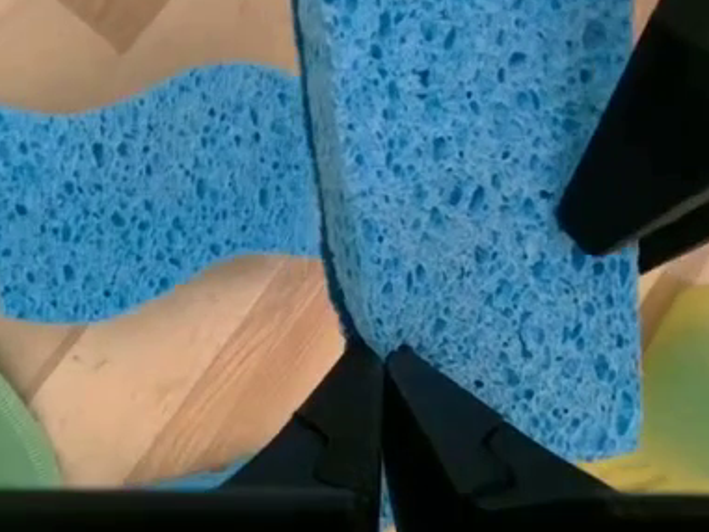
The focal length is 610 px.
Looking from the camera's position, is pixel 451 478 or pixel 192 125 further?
pixel 192 125

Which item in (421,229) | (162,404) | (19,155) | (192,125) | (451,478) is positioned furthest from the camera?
(162,404)

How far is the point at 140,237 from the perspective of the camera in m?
0.185

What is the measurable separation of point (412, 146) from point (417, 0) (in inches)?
0.92

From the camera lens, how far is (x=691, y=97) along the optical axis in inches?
3.82

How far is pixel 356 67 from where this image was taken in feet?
0.323

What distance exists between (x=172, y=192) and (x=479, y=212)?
113 millimetres

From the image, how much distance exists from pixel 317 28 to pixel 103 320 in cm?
14.1

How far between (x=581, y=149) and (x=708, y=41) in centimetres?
2.5

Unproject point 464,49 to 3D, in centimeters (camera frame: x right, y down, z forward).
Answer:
(1.8, -3.7, 10.3)

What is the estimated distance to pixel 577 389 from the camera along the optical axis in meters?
0.120

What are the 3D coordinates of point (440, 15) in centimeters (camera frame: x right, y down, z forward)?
(1.4, -4.2, 10.1)

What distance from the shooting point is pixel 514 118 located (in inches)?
4.23

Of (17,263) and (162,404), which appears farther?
(162,404)

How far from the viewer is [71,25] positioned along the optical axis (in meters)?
0.182

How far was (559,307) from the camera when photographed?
0.381 ft

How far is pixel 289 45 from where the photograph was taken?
216 millimetres

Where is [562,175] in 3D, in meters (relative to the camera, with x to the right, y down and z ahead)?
(0.038, -0.016, 0.113)

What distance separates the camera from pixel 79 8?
183mm

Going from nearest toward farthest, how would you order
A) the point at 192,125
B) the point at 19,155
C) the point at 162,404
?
1. the point at 19,155
2. the point at 192,125
3. the point at 162,404

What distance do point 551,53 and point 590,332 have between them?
0.052 m

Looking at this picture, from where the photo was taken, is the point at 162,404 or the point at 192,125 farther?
the point at 162,404

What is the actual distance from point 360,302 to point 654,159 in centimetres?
5.4
